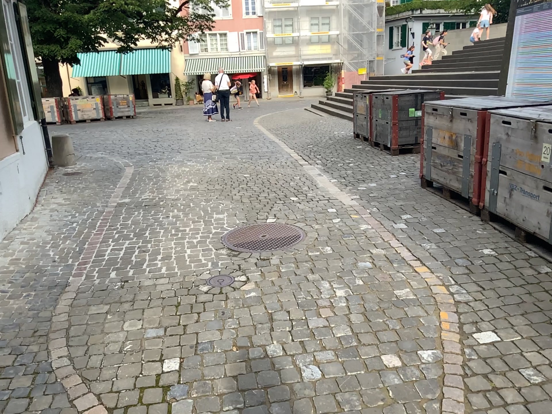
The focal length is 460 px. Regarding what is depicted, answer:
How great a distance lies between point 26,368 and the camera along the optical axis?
7.40ft

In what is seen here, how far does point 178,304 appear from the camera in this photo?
9.36ft

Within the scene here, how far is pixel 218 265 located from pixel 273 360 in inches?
48.0

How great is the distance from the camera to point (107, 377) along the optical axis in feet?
7.23

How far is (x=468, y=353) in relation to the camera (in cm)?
226

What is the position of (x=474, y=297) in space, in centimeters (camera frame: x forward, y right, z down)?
(275, 122, 54)

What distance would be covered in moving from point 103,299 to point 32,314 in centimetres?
41

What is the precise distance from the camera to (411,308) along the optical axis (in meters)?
2.68

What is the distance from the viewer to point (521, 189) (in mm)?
3420

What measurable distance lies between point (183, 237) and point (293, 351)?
6.21ft

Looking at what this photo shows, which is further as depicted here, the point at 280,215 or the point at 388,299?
the point at 280,215

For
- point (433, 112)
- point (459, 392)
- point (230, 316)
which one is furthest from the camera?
point (433, 112)

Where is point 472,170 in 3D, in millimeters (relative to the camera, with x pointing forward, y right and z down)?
(4156, 1820, -334)

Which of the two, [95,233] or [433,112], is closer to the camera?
[95,233]

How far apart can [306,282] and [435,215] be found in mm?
1765

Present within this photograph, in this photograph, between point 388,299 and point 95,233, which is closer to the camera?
point 388,299

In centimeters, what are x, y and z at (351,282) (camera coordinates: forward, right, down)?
(302, 53, 50)

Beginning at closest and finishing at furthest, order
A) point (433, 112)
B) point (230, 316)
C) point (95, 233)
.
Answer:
point (230, 316) < point (95, 233) < point (433, 112)

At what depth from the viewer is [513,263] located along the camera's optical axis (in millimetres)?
3180

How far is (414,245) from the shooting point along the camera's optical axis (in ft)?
11.7

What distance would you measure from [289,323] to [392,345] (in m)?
0.58

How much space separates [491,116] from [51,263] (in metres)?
3.70

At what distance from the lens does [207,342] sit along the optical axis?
2447mm
